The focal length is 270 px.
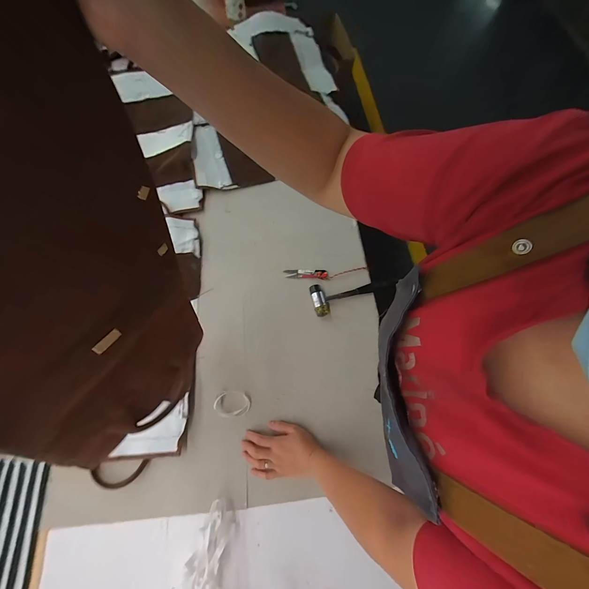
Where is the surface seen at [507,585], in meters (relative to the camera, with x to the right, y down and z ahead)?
(0.129, 0.176, 0.164)

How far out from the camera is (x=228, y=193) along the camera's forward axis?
71.8 cm

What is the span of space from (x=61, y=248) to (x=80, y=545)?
554 millimetres

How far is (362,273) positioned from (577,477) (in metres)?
0.516

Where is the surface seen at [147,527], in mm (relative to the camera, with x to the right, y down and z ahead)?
(-268, 426, 496)

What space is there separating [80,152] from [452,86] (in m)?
1.115

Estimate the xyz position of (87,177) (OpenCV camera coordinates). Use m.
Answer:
(-0.199, -0.113, 0.260)

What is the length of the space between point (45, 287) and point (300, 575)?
590 mm

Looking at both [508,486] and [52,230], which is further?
[52,230]

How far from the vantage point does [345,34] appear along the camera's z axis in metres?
1.453

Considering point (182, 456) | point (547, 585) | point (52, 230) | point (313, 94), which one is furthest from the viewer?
point (313, 94)

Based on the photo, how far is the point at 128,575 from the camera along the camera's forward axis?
466 mm

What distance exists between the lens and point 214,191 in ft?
2.370

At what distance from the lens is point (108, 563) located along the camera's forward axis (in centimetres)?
47.2

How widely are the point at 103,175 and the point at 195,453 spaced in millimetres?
490

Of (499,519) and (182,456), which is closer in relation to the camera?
(499,519)

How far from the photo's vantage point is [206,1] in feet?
3.944

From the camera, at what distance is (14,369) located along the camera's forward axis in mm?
239

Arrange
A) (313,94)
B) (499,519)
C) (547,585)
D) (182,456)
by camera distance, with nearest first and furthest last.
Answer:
1. (547,585)
2. (499,519)
3. (182,456)
4. (313,94)

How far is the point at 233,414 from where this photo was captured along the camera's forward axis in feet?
1.778

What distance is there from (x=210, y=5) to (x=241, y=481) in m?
1.821

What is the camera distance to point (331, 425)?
53.7 centimetres

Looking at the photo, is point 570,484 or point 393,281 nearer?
point 570,484
